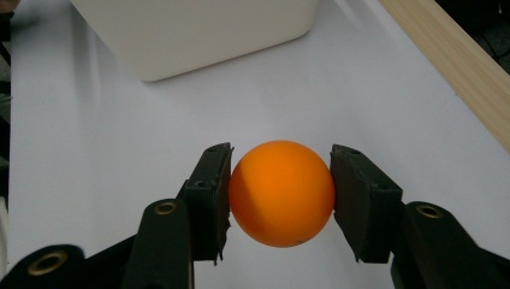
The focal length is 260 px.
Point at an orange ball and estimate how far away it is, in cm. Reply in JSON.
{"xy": [282, 187], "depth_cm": 7.8}
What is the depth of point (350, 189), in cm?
8.0
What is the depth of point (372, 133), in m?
0.291
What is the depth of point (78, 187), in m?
0.277
